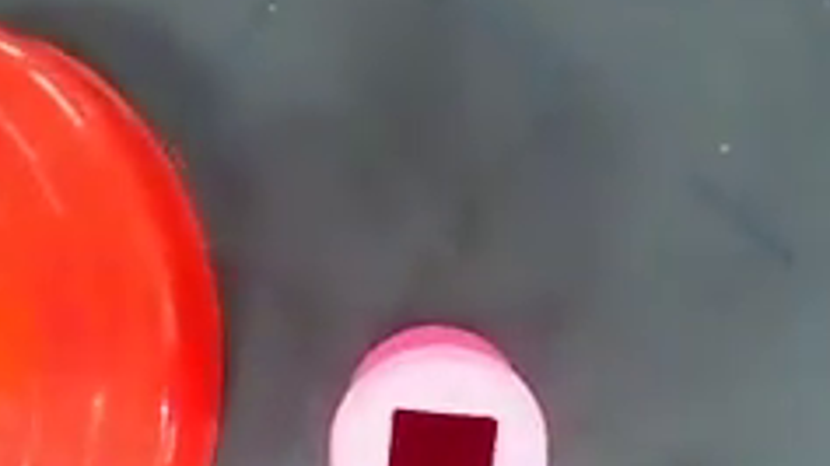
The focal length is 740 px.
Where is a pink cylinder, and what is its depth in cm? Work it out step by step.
Location: (436, 464)
Opposite edges: (330, 444), (544, 444)
Size in pixels = 544 − 330 = 214 px
Physical size ≈ 3.4 cm
Distance from the camera = focal length × physical size / size in pixels = 740 × 3.4 / 214 = 11.8 cm
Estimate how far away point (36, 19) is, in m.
0.169
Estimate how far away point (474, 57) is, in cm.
17.5
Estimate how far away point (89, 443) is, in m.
0.141
